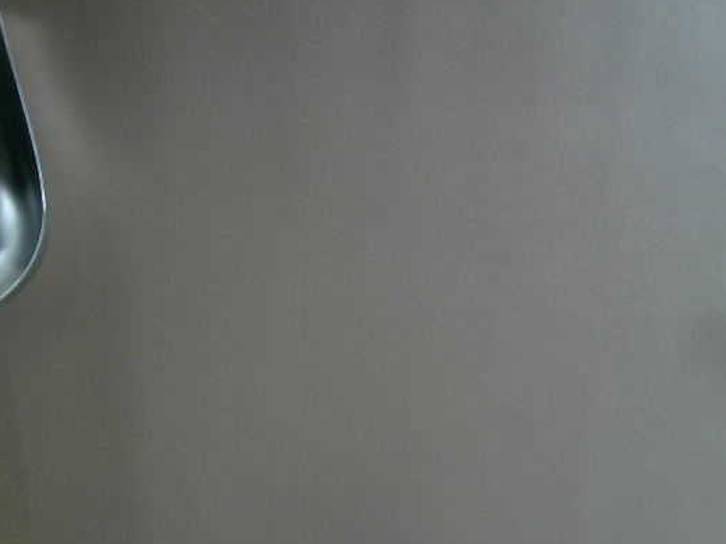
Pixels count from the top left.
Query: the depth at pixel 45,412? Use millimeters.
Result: 341 millimeters
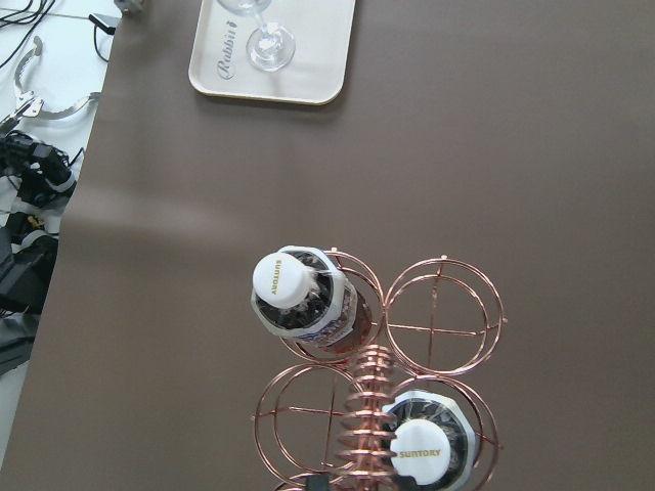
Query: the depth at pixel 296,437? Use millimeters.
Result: 603 millimeters
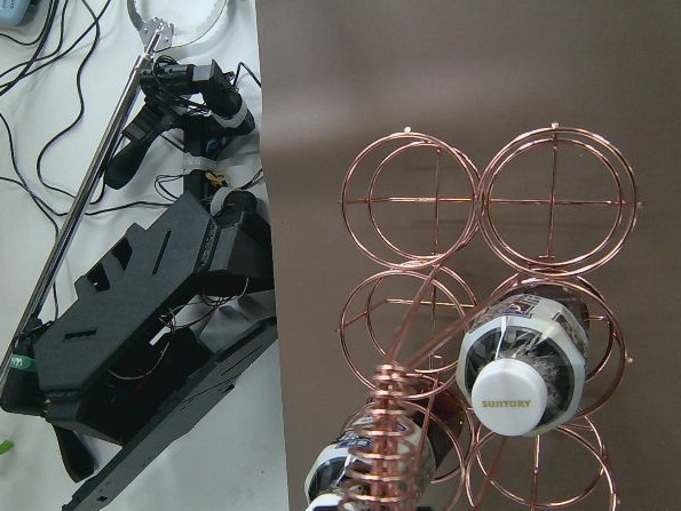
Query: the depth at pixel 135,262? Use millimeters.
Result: 566 millimeters
